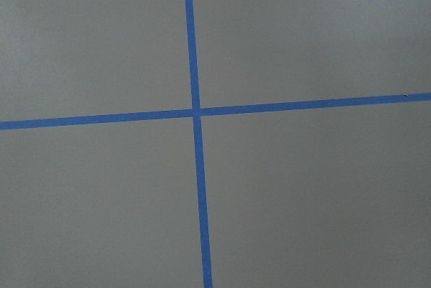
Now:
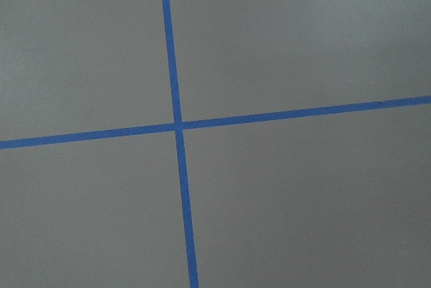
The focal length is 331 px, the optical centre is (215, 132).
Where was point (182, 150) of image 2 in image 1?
[199, 137]
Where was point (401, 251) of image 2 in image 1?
[420, 250]
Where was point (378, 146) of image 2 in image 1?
[401, 140]
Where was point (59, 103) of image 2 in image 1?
[77, 84]
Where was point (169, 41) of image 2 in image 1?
[190, 25]
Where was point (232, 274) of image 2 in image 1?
[246, 264]
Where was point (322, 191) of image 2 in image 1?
[342, 185]
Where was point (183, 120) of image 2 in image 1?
[202, 106]
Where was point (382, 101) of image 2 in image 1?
[408, 95]
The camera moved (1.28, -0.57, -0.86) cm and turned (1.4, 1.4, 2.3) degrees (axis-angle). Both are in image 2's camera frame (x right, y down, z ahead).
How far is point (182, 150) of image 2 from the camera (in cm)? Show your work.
In image 1: (199, 137)
Lens distortion: small
Corrected for the turn = (199, 137) rotated by (-1.4, -1.4, -2.3) degrees = (191, 146)
Shift in x = 191 - 182 = 9 px, too small to triangulate
Depth by eye ≈ 41.7 cm
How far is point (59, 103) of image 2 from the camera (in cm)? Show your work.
In image 1: (77, 84)
Lens distortion: small
Corrected for the turn = (77, 84) rotated by (-1.4, -1.4, -2.3) degrees = (66, 98)
Shift in x = 66 - 59 = 7 px, too small to triangulate
Depth by eye ≈ 42.4 cm
